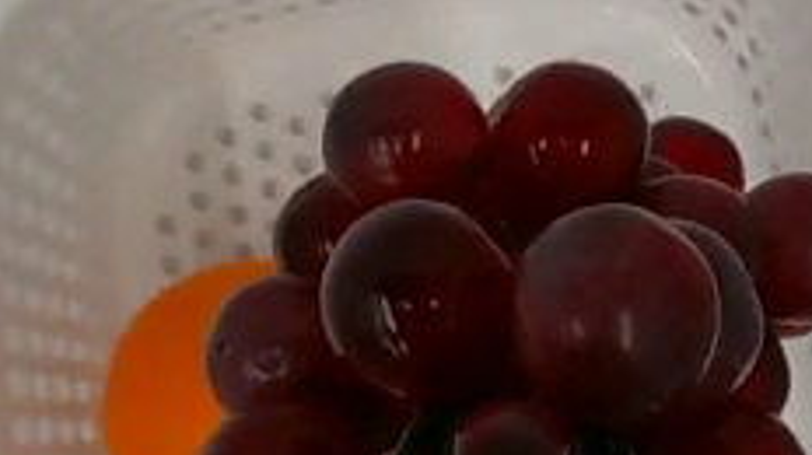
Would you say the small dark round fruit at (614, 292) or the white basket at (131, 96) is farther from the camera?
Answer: The white basket.
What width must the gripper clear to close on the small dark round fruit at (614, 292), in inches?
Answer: Approx. 0.8 inches.
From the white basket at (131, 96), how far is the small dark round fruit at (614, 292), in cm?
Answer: Approx. 30.2 centimetres.
